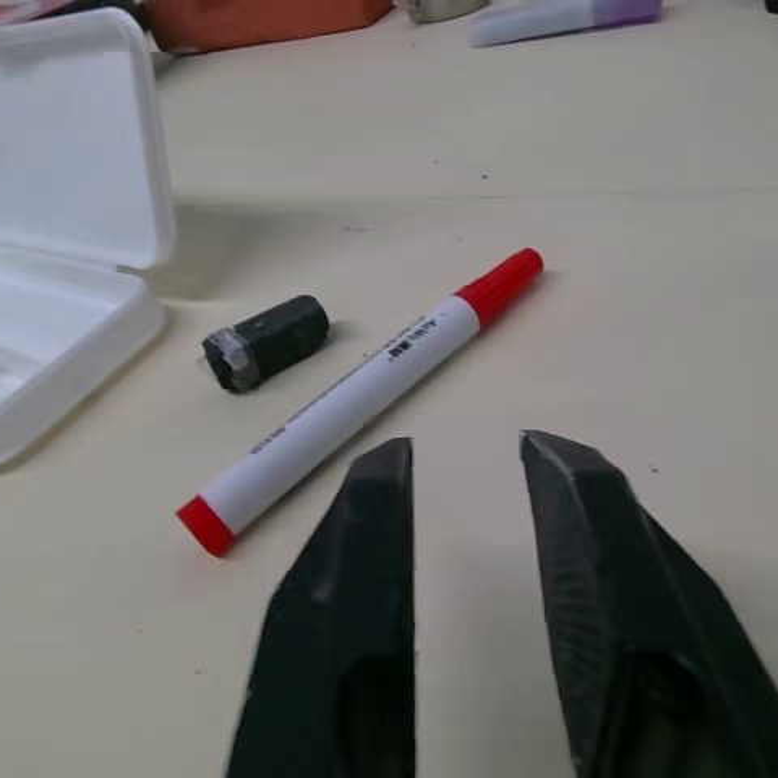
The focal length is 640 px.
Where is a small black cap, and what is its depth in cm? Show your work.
Pixel: (263, 344)
Opposite edges: (212, 371), (326, 314)
Apparent size = sqrt((326 - 212)**2 + (371 - 314)**2) = 127 px
Physical size ~ 4.1 cm
Depth = focal length * physical size / apparent size = 640 * 4.1 / 127 = 20.7 cm
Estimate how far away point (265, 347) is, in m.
0.199
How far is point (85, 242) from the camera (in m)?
0.272
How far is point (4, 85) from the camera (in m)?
0.273
